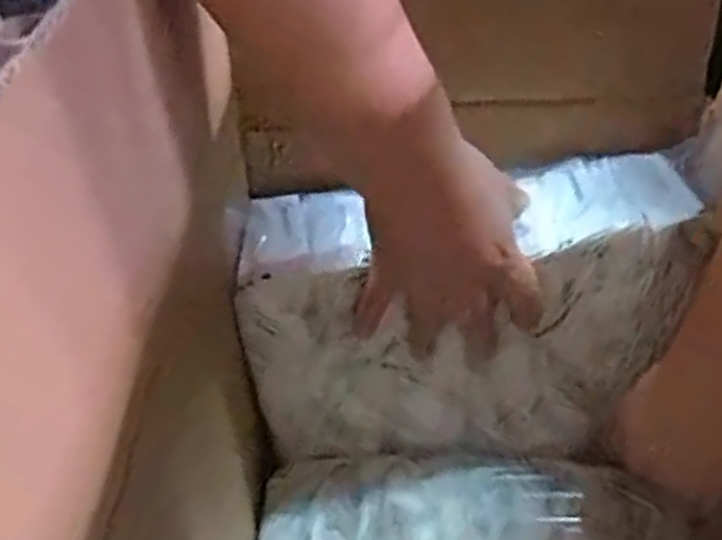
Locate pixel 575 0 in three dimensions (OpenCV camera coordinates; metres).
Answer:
(0.135, -0.170, 0.500)

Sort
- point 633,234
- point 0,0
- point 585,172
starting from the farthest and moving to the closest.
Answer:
point 0,0 > point 585,172 > point 633,234

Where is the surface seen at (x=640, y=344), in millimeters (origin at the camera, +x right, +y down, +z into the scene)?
(170, 45, 484)

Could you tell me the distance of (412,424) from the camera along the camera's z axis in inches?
21.02

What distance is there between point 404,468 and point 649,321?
18.6cm

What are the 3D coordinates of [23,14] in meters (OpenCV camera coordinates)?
(-0.427, -0.324, 1.016)

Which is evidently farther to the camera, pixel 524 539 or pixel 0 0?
pixel 0 0

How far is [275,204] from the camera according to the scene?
516 millimetres

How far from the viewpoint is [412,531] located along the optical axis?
1.644ft

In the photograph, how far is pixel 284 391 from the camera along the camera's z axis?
511mm

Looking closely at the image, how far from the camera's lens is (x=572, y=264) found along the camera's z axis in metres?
0.47

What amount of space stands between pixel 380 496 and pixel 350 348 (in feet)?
0.34

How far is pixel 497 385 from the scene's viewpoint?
51.8 centimetres

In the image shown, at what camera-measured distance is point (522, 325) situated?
1.622 ft

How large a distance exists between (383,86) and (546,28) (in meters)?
0.21

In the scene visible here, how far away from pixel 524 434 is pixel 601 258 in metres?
0.14

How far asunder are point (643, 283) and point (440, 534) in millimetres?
198

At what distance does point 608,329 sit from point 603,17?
19.7 cm

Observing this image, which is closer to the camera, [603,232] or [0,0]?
[603,232]

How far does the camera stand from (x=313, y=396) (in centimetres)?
51.7

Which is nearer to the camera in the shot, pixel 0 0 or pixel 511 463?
pixel 511 463

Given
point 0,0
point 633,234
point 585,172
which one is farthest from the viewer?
point 0,0

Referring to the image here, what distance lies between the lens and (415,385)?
0.52m
